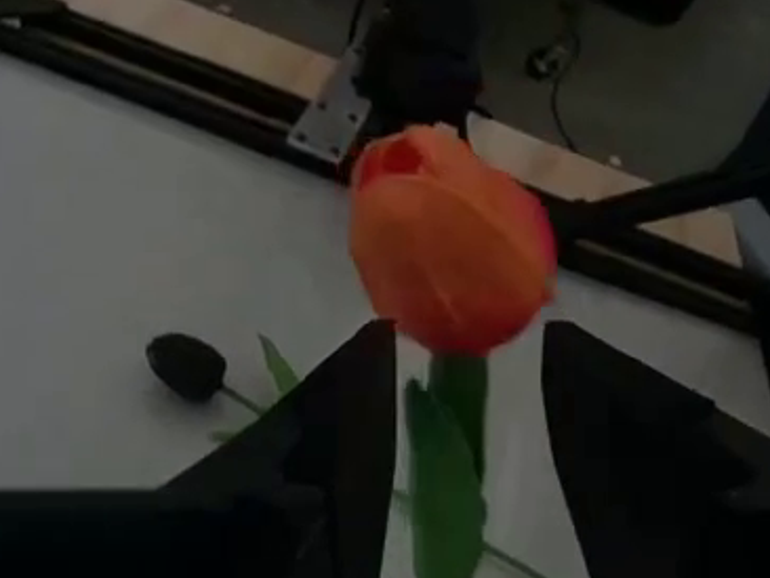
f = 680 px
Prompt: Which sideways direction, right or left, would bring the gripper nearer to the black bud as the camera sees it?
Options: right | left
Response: left

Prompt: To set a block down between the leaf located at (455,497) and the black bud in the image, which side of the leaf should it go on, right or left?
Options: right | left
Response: left

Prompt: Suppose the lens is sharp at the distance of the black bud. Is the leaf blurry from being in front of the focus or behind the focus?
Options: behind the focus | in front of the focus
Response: in front of the focus

